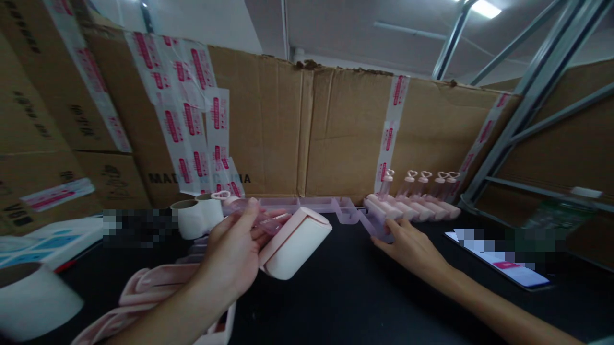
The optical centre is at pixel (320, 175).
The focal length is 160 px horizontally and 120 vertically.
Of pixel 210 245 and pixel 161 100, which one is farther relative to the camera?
pixel 161 100

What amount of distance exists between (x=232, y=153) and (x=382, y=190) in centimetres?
43.6

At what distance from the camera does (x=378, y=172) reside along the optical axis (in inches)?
19.78

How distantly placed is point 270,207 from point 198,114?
1.171ft

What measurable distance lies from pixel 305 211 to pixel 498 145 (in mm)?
724

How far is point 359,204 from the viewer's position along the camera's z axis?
550mm

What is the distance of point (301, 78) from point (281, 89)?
54 mm

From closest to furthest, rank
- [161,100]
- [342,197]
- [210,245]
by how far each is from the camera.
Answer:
[210,245], [161,100], [342,197]

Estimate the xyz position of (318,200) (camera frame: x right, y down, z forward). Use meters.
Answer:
(-0.005, 0.108, 0.503)

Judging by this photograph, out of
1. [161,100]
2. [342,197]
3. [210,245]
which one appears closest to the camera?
[210,245]

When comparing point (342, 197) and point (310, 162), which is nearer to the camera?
point (310, 162)

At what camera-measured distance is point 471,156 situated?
1.802 ft

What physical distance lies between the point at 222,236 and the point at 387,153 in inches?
18.64

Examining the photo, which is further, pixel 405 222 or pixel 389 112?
pixel 389 112

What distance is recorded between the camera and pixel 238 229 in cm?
19.1

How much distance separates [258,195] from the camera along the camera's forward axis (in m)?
0.457

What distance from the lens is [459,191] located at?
60.6cm

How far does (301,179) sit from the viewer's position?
462 millimetres

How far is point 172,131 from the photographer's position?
0.347 meters

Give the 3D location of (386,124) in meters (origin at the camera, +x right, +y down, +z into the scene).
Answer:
(0.185, -0.187, 0.435)

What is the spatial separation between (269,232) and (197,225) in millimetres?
209

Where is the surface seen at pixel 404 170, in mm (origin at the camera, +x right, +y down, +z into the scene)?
(280, -18, 518)

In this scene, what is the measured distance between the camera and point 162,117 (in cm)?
33.2
